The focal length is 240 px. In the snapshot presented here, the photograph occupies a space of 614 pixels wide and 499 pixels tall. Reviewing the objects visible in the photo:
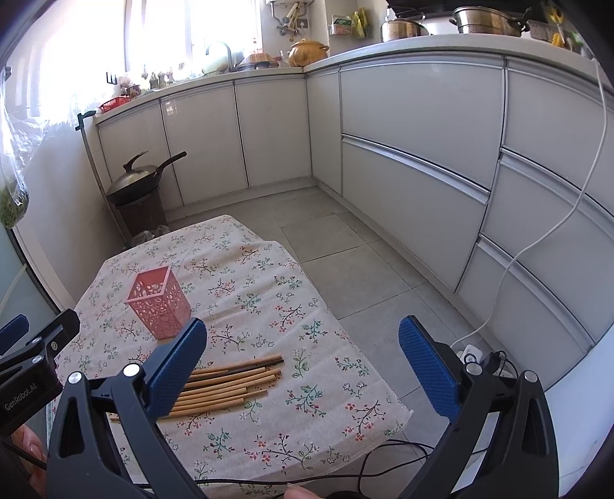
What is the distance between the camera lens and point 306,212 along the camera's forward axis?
122.7 cm

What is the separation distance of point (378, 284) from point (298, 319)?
0.485m

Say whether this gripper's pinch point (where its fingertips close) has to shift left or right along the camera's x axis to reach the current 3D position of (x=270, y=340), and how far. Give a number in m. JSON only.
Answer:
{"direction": "left", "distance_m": 0.050}

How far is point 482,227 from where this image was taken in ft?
1.458

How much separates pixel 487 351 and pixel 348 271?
0.559 metres

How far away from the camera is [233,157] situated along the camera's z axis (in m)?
1.201

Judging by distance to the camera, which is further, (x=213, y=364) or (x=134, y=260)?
(x=134, y=260)

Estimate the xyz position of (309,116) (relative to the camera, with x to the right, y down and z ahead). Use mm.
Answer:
(38, -785, 1190)

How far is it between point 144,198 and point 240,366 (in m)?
0.964

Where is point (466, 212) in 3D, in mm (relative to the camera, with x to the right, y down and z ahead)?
(410, -105, 484)

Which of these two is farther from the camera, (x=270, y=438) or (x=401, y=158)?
(x=401, y=158)

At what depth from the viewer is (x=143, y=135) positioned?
0.919 m

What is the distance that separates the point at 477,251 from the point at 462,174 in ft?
0.643

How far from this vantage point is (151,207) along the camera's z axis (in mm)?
945

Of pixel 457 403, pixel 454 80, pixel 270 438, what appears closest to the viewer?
pixel 457 403

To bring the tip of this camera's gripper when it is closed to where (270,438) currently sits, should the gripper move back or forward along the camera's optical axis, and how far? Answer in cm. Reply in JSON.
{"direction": "forward", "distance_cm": 9.0}

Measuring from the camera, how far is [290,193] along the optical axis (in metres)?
1.426

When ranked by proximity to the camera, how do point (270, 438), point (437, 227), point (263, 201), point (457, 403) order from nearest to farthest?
1. point (457, 403)
2. point (270, 438)
3. point (437, 227)
4. point (263, 201)

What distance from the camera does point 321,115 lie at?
1063 millimetres

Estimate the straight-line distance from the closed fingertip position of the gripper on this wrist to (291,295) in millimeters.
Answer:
285

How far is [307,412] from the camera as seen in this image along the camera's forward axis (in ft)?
0.808

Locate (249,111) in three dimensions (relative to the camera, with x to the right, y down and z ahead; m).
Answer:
(-0.286, -0.761, 1.077)

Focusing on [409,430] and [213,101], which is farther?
[213,101]

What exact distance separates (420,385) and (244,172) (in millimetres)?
1293

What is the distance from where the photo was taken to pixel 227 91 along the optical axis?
972 millimetres

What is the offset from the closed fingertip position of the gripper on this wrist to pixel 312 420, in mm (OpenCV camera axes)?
(11, 166, 108)

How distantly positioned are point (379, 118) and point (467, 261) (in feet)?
1.778
